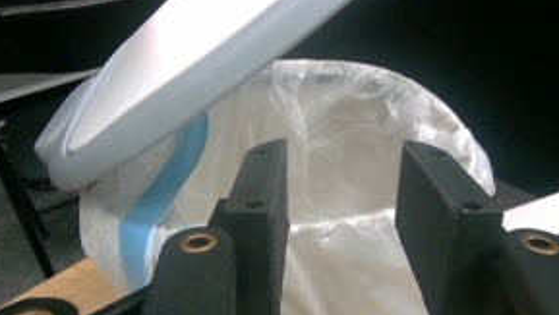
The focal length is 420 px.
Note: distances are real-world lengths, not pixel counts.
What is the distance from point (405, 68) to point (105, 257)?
1.44 meters

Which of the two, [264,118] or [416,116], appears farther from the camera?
[264,118]

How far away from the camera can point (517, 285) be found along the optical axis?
0.210 feet

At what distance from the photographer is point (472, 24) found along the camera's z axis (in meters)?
1.25

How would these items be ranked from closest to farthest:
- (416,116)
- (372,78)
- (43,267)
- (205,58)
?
(205,58), (416,116), (372,78), (43,267)

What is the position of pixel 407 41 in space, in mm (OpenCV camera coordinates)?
(438, -397, 1417)

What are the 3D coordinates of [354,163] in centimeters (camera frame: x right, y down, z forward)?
(5.9, 0.5, 32.7)

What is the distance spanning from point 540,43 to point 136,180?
1304 millimetres

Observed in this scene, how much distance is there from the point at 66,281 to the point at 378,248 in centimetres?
40.2

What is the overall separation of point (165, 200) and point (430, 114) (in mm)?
165

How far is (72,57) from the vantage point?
0.83 meters

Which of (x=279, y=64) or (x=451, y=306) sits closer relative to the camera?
(x=451, y=306)

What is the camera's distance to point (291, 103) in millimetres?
321

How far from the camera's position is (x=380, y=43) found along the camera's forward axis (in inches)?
58.38

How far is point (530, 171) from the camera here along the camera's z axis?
4.404ft

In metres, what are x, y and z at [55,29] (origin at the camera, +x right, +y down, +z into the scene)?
(-0.397, -0.227, 0.771)

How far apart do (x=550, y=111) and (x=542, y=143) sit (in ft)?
0.38

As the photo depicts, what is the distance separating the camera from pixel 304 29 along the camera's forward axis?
12.0 centimetres

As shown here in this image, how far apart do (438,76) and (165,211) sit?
1.39 meters

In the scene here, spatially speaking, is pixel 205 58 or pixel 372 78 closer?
pixel 205 58

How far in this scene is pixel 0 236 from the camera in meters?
1.39

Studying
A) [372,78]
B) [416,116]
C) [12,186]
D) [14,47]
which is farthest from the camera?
[12,186]

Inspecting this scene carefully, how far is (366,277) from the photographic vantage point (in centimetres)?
17.6
